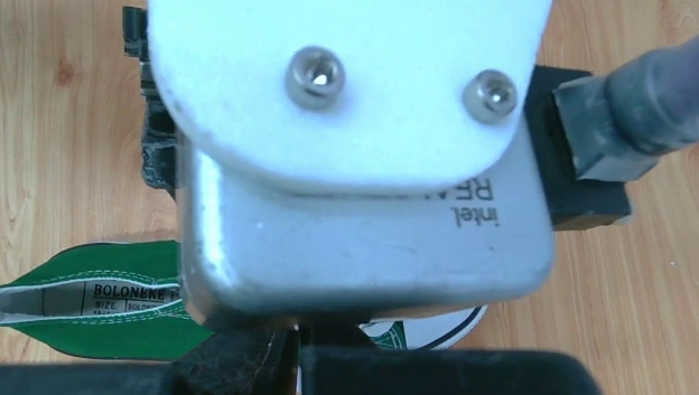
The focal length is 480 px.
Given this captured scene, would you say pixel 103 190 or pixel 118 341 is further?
pixel 103 190

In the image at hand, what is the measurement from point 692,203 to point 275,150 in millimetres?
375

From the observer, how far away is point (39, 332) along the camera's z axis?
0.737ft

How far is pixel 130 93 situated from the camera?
310 mm

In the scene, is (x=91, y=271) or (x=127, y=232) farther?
(x=127, y=232)

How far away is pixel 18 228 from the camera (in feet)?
0.940

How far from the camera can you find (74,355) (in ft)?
0.809

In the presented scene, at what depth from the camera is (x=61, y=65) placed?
0.310m

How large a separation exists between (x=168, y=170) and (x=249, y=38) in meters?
0.057

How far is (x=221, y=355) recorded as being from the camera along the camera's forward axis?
3.17 inches

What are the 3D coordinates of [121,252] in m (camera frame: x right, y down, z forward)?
(-0.119, 0.029, 0.243)

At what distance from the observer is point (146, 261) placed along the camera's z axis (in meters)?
0.239

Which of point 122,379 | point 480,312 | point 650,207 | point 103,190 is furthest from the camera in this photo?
point 650,207

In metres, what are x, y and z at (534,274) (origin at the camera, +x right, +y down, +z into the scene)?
(0.019, 0.008, 0.051)

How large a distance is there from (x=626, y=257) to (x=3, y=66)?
16.84 inches

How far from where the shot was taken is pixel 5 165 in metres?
0.293

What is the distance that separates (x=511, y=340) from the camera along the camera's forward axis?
0.303 m

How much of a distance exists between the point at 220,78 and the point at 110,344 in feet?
0.792

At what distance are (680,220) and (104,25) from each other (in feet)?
1.333

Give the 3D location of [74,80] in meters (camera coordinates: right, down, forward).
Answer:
(-0.181, -0.078, 0.309)

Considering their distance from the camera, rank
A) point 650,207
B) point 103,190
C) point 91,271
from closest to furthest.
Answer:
1. point 91,271
2. point 103,190
3. point 650,207

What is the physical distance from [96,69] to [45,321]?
0.174 metres

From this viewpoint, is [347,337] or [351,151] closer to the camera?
[351,151]
